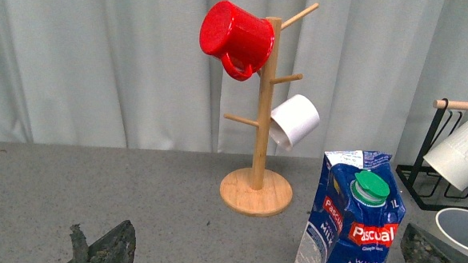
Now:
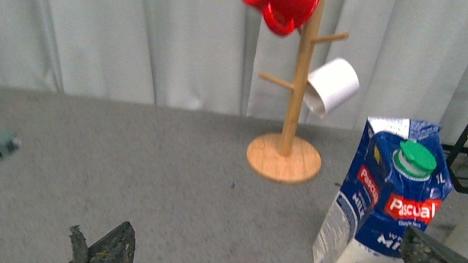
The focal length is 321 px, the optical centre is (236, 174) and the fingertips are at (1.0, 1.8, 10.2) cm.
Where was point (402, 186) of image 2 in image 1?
[361, 213]
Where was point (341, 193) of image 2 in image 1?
[310, 222]
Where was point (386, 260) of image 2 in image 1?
out of view
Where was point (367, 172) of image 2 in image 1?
[331, 201]
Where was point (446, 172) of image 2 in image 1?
[400, 197]
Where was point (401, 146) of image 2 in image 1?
[356, 177]
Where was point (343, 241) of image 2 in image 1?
out of view
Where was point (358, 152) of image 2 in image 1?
[320, 183]
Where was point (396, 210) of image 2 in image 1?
[358, 237]
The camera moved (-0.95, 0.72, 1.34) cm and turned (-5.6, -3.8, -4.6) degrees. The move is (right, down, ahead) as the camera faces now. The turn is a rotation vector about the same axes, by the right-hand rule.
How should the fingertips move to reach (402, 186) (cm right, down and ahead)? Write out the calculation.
In image 1: (361, 213)
Lens distortion: small, but there's too little parallax to triangulate reliably
Depth ≈ 25.4 cm
Right of the camera ≈ 13.3 cm
Down from the camera ≈ 0.9 cm
From the fingertips = (right, down, depth) − fingertips = (13.3, 0.9, 25.4) − (1.0, 1.8, 10.2) = (12.3, -0.9, 15.2) cm
If I closed now, would that point be between the fingertips? no
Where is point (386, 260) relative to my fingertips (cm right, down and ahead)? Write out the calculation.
In image 1: out of view, so can't triangulate
Depth ≈ 29.5 cm
Right of the camera ≈ 14.0 cm
Down from the camera ≈ 7.9 cm
From the fingertips = (right, down, depth) − fingertips = (14.0, 7.9, 29.5) − (1.0, 1.8, 10.2) = (13.0, 6.1, 19.3) cm
If I closed now, would that point be between the fingertips? no
